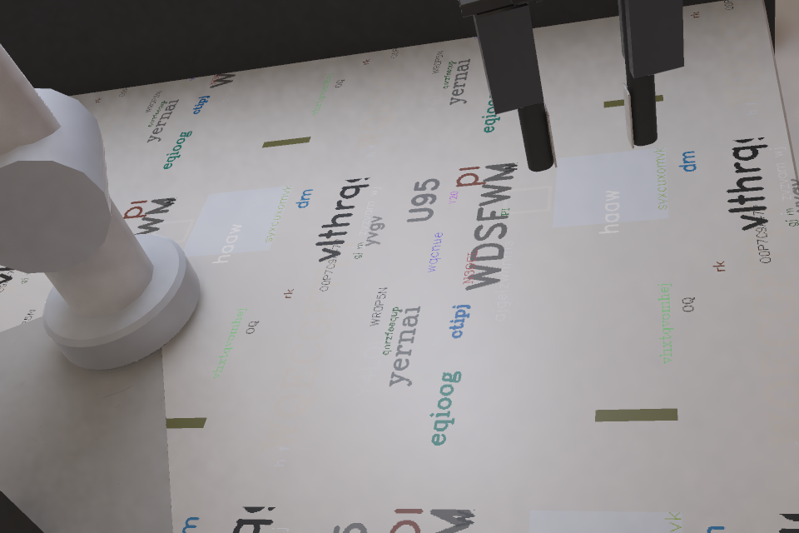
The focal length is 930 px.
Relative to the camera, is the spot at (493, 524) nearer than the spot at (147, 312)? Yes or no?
yes
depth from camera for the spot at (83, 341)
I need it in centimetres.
Roughly 69.0cm from the viewpoint.
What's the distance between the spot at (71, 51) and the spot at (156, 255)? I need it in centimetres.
Around 38.6cm.
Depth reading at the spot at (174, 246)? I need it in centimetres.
The depth is 74.2cm.
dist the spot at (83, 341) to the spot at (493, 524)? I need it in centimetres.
roughly 34.3cm
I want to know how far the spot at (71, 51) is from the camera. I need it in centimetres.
It's about 100.8cm away.
